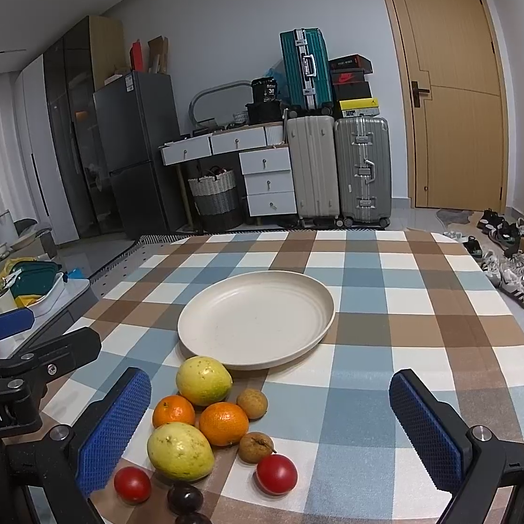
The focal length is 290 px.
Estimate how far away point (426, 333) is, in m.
0.31
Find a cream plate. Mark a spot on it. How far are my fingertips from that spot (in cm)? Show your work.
Where the fingertips would meet: at (272, 371), depth ≈ 12.9 cm
Cream plate: at (304, 290), depth ≈ 40.7 cm
Ahead = object depth - fingertip depth = 40.7 - 12.9 = 27.8 cm
Right of the fingertips ≈ 4.7 cm
Down from the fingertips ≈ -3.8 cm
Total distance = sqrt(ahead^2 + right^2 + down^2) = sqrt(27.8^2 + 4.7^2 + (-3.8)^2) = 28.4 cm
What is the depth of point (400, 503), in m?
0.16
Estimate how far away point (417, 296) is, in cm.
37.8
